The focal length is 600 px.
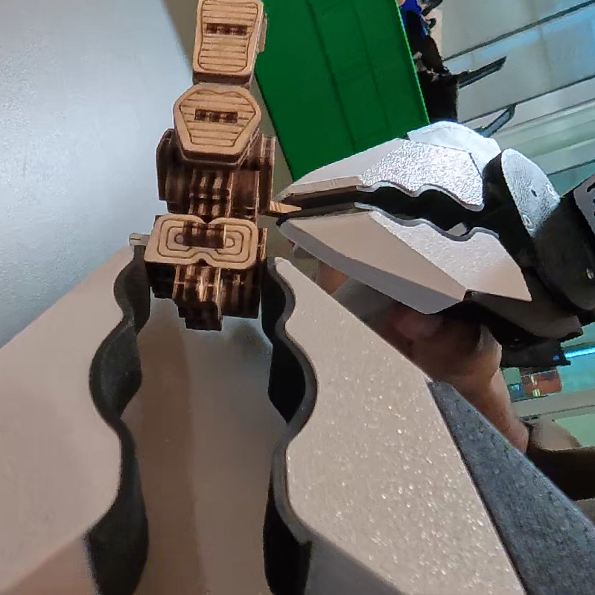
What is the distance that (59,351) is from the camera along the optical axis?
0.308 ft

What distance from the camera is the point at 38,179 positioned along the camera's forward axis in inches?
6.26

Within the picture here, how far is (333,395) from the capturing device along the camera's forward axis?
92 millimetres

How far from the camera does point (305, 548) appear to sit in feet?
0.230

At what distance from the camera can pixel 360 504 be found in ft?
0.246
